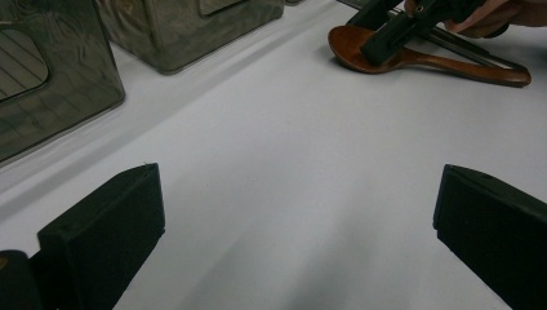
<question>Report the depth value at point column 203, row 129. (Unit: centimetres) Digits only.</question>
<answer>17.6</answer>
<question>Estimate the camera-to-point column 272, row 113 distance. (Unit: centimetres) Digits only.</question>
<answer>19.2</answer>
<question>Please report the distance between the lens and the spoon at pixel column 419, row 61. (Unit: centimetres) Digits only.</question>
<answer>23.9</answer>
